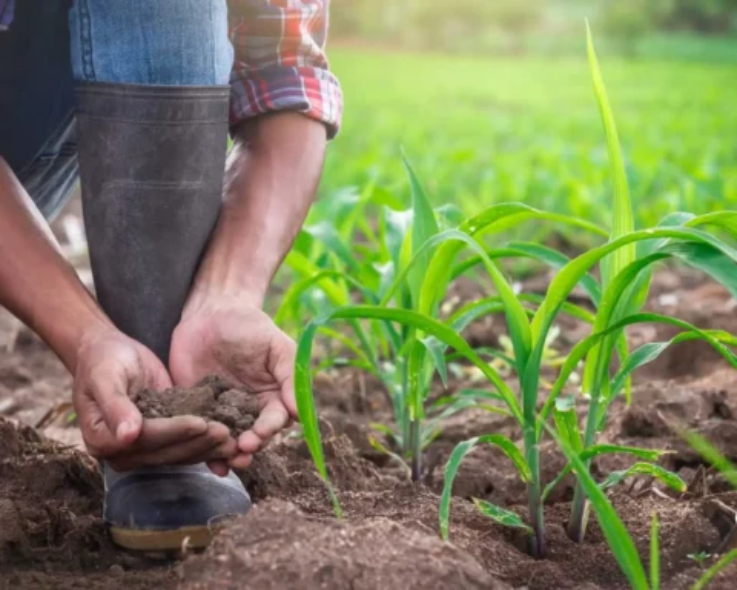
What's the depth of the rubber boot at column 155, row 268 in this frame?
Approximately 1.46 m.
how long the clump of soil at column 203, row 404 is?
Approximately 0.09 m.
Please identify which of the shirt cuff and the green corn leaf at column 618, row 175 is nearest the camera.
The green corn leaf.
how long is the rubber boot at column 155, row 268
Approximately 0.38 m.
